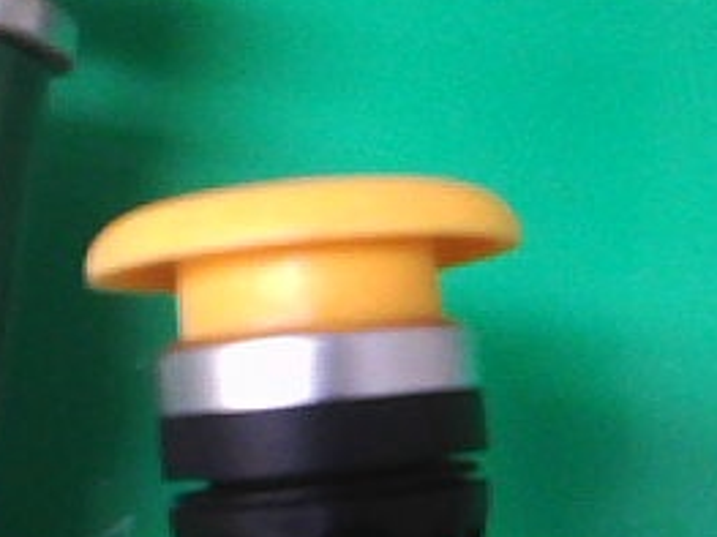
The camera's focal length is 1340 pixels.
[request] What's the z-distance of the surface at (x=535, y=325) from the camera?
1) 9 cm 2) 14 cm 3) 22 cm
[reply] 3) 22 cm
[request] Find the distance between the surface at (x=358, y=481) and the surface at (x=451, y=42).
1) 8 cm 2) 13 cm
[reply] 2) 13 cm
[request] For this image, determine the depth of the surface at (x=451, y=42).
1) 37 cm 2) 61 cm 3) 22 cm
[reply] 3) 22 cm
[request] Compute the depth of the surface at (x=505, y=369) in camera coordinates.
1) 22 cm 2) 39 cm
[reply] 1) 22 cm
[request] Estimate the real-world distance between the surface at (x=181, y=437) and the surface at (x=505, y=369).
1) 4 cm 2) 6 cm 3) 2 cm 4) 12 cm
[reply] 4) 12 cm
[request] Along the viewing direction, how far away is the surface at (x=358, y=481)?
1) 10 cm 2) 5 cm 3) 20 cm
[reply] 1) 10 cm
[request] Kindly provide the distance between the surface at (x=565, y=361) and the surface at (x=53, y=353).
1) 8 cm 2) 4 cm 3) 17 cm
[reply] 1) 8 cm
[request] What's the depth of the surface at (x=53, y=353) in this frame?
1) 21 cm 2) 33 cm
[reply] 1) 21 cm
